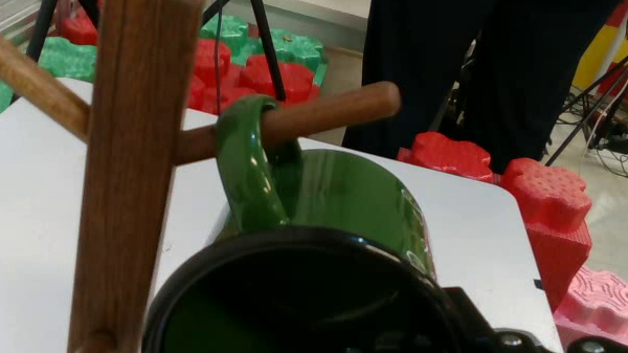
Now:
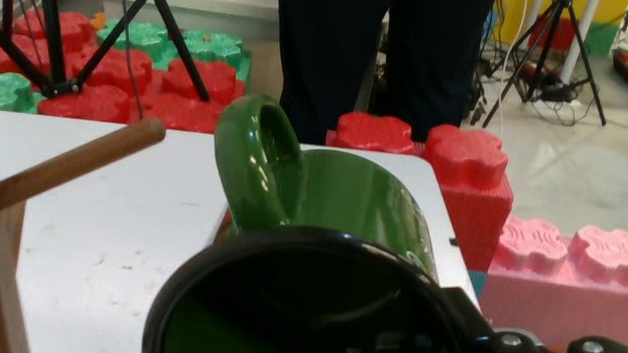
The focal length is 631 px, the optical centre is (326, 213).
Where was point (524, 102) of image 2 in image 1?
[590, 148]
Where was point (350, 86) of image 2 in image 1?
[430, 105]
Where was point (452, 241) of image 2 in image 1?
[537, 283]
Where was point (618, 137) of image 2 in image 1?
out of view
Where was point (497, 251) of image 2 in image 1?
[564, 300]
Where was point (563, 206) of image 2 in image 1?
[621, 262]
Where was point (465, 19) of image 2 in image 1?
[565, 51]
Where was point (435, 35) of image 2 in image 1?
[530, 63]
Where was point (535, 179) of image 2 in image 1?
[593, 229]
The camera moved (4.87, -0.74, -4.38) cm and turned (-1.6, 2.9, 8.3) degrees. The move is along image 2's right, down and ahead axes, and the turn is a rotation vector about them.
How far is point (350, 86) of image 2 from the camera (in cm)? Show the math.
Same point in image 1: (430, 105)
Lens distortion: small
Without the rotation = (430, 105) rotated by (1.6, -2.9, -8.3) degrees = (380, 76)
Shift in x = 380 − 350 = 30 px
Pixels from centre = 380 − 326 = 54 px
Depth = (focal length × move right − pixels from centre × move ahead) / shift = (631 × 4.87 − 54 × (-4.38)) / 30 = (3072.97 − (-236.52)) / 30 = 3309.49 / 30 = 110.3 cm
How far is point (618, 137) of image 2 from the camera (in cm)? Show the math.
Same point in image 1: out of view, so can't triangulate
Depth by eye ≈ 253.4 cm
